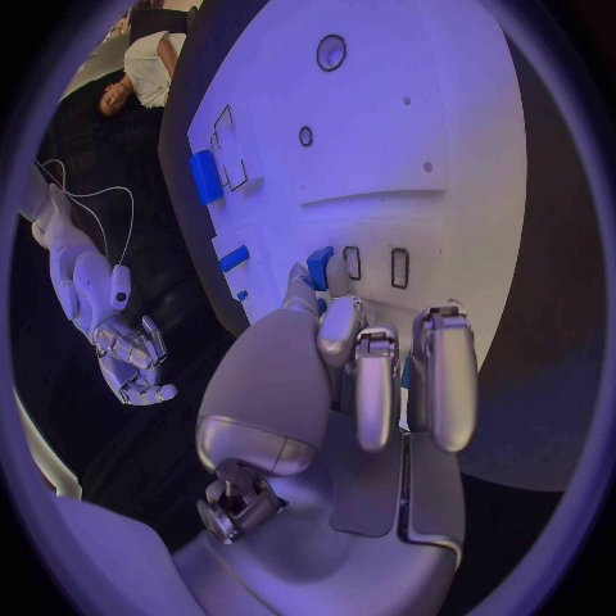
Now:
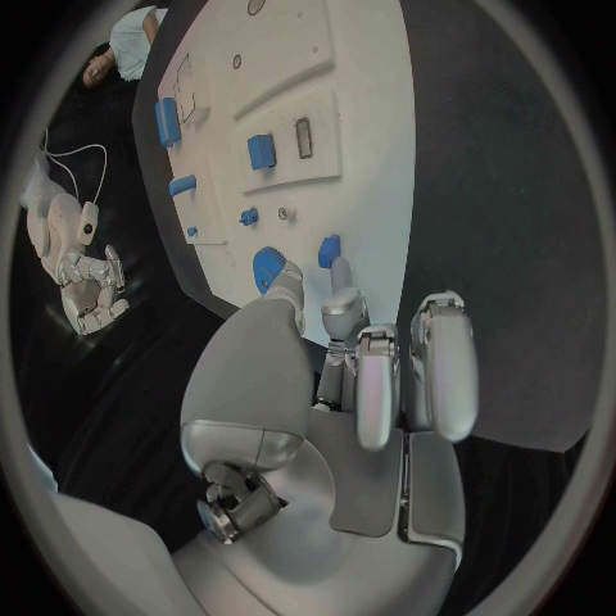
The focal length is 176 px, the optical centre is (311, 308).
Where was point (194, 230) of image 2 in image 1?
[244, 294]
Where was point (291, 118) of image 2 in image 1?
[387, 243]
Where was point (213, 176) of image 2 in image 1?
[270, 253]
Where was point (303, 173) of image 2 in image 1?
[392, 300]
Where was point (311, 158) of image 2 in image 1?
[404, 290]
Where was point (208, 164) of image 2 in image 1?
[263, 240]
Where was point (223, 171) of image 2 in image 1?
[285, 254]
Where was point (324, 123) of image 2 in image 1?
[424, 261]
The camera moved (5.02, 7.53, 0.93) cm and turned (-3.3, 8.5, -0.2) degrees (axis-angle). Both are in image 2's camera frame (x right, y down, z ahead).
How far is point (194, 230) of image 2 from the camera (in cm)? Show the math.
In image 1: (244, 294)
Lens distortion: too large to triangulate
Depth ≈ 24.9 cm
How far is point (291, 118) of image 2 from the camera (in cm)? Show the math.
In image 1: (387, 243)
Lens distortion: too large to triangulate
Depth ≈ 10.5 cm
